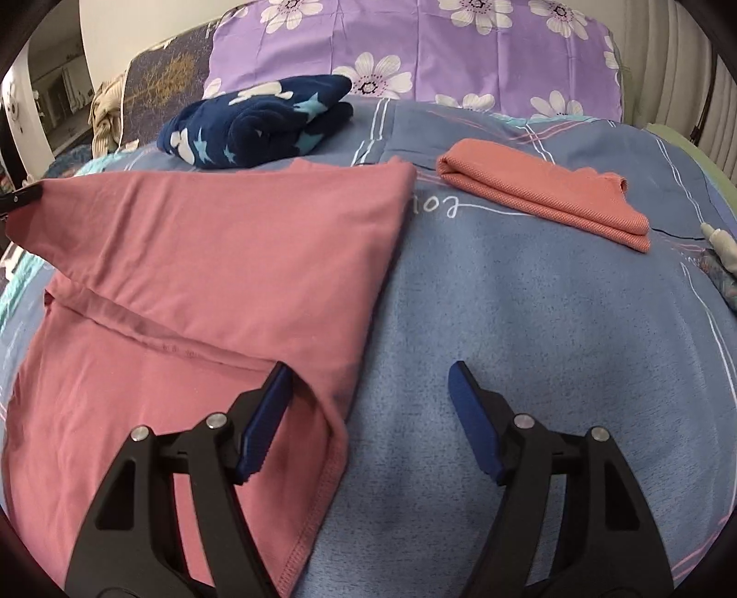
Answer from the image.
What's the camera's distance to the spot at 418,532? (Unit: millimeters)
About 79 mm from the camera.
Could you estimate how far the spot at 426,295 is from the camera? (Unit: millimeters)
Roughly 146 mm.
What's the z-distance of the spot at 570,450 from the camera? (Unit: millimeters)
It's 61 mm away.
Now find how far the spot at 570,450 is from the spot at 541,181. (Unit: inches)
Just about 7.9 in.
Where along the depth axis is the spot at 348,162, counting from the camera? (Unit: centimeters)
25.2 cm.
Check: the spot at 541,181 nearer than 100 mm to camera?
No.
